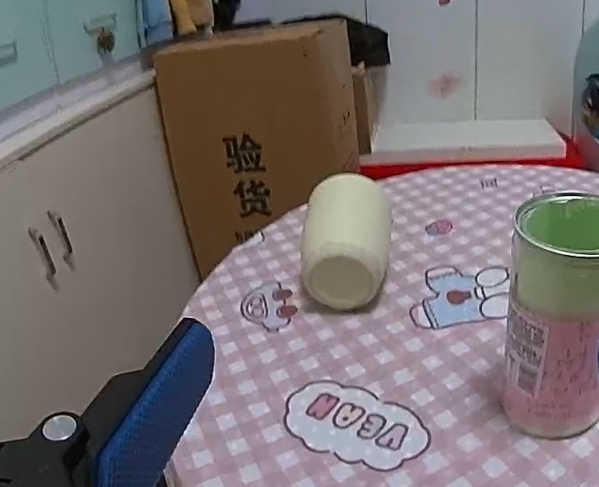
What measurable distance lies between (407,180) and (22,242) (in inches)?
26.24

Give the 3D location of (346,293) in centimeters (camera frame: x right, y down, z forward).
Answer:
(3.5, 3.9, 38.8)

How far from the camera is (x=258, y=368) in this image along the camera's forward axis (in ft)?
1.178

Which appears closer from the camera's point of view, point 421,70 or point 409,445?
point 409,445

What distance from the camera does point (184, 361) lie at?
0.341 feet

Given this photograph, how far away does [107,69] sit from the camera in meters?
1.147

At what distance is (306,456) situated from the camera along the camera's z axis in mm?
285

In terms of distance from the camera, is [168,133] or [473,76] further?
[473,76]

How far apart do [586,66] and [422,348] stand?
1629 millimetres

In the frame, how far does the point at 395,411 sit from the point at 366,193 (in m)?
0.193

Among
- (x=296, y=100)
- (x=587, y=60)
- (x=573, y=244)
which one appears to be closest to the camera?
(x=573, y=244)

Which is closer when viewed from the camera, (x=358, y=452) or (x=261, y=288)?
(x=358, y=452)

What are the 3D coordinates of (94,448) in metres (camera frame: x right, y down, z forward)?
(-0.036, 0.035, 0.076)

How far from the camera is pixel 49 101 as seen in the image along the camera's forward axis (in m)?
0.973

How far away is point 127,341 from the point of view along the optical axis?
1112mm

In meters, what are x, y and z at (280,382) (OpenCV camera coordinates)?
(-0.016, 0.097, 0.345)

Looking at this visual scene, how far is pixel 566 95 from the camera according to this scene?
1.586 metres

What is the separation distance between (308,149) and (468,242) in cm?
75.9

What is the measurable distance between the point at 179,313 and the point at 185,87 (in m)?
0.590

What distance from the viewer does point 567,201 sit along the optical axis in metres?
0.240

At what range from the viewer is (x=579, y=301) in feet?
0.678

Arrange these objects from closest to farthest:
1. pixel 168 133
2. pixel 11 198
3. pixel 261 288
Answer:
pixel 261 288 → pixel 11 198 → pixel 168 133

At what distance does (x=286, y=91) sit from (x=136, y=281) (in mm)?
567
